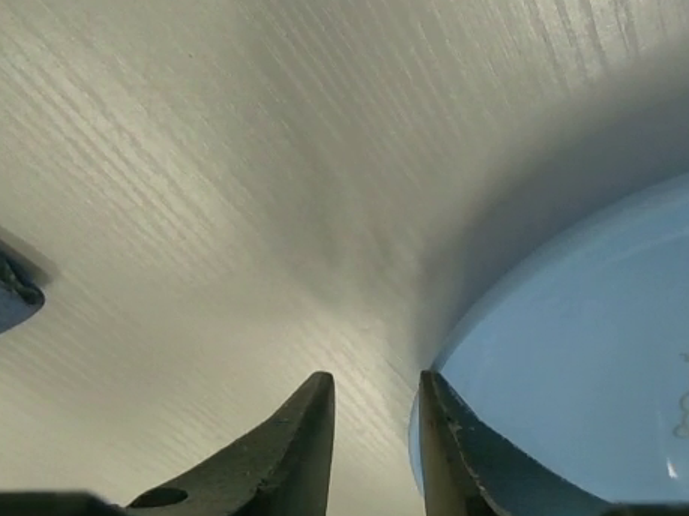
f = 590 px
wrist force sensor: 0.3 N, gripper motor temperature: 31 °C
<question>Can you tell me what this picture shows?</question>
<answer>A robot gripper's two dark fingers are over a pale, wood-grained surface, with part of a round, light blue dish on the right and the tip of a dark object at the left edge.</answer>
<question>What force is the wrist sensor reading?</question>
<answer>The wrist force sensor reads 0.3 N.</answer>
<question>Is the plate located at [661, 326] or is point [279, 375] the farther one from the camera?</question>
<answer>Point [279, 375]</answer>
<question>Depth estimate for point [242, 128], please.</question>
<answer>Roughly 12.9 centimeters</answer>
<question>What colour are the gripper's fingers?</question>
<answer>Dark grey or black</answer>
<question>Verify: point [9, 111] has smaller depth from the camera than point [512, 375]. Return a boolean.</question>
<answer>True</answer>
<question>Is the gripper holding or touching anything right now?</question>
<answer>Nothing is held between the fingers, though one finger overlaps the edge of the round object and may be touching it.</answer>
